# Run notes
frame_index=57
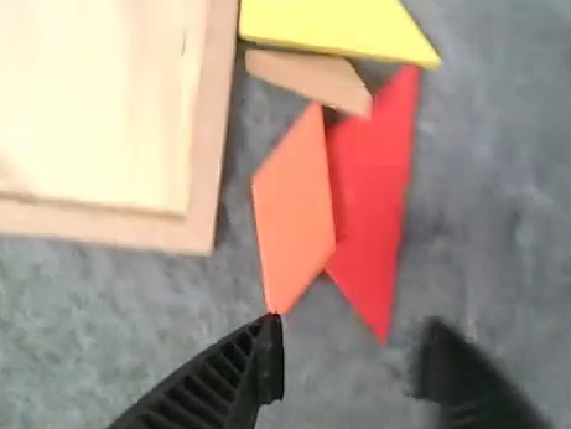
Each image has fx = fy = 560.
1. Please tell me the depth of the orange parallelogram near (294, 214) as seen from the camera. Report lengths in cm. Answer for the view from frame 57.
approximately 19.0 centimeters
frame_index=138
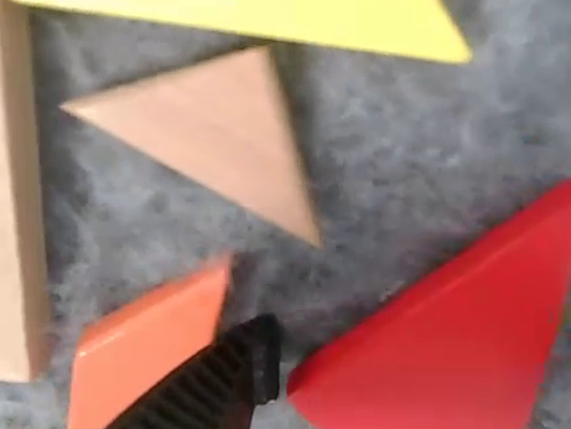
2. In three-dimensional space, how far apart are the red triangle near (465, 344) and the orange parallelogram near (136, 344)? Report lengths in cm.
approximately 6.1 centimeters
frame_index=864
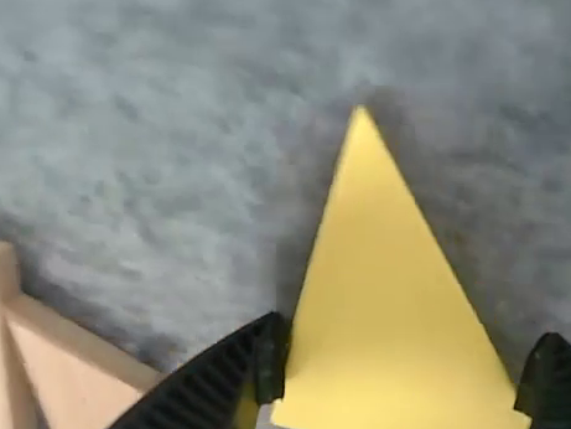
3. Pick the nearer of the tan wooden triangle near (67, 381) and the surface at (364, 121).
the surface at (364, 121)
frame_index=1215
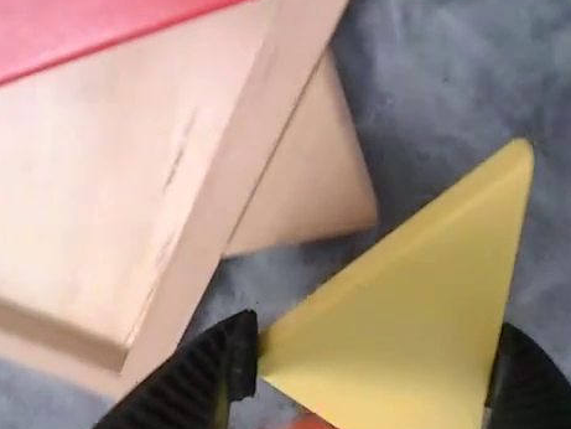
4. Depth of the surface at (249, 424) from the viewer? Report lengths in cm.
approximately 16.2 centimeters
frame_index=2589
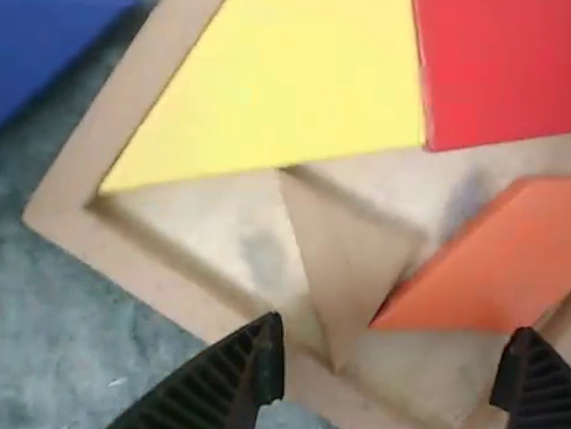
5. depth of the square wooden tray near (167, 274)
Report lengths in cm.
approximately 12.7 centimeters
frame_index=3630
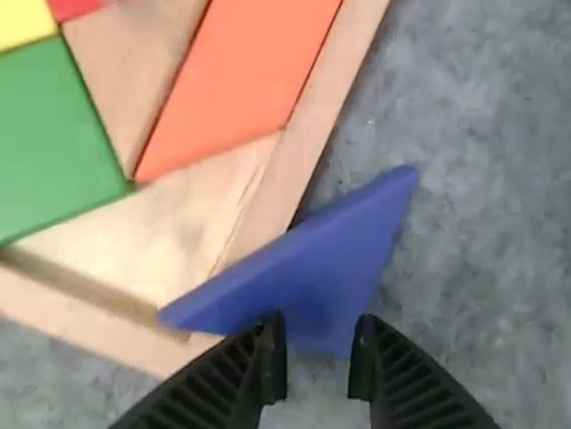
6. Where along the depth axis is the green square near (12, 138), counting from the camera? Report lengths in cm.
approximately 12.5 centimeters
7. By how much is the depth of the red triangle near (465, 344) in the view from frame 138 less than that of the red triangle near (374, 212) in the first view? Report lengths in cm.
9.7 centimeters
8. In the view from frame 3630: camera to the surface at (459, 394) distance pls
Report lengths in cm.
approximately 9.6 centimeters
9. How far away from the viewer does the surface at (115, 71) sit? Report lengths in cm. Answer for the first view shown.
approximately 19.1 centimeters
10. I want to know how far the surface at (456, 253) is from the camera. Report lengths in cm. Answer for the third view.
approximately 11.3 centimeters
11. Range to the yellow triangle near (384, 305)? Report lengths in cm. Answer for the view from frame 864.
approximately 11.0 centimeters
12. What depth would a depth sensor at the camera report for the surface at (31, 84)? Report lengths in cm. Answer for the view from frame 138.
approximately 9.8 centimeters
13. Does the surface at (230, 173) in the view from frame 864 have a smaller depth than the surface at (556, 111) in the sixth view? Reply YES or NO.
YES
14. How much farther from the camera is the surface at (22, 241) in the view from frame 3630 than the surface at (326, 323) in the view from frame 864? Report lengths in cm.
2.0 centimeters
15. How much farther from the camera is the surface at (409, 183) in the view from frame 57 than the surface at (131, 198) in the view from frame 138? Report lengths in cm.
9.6 centimeters
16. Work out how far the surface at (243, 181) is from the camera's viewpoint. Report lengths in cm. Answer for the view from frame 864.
approximately 11.1 centimeters
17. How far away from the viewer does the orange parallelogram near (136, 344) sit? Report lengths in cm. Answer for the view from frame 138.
approximately 10.7 centimeters
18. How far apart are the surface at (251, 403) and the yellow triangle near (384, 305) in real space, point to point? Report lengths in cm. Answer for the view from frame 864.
approximately 3.2 centimeters
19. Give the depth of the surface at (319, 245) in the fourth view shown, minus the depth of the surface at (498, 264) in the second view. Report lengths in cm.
3.5 centimeters
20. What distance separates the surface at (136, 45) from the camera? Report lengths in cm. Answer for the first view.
approximately 19.1 centimeters
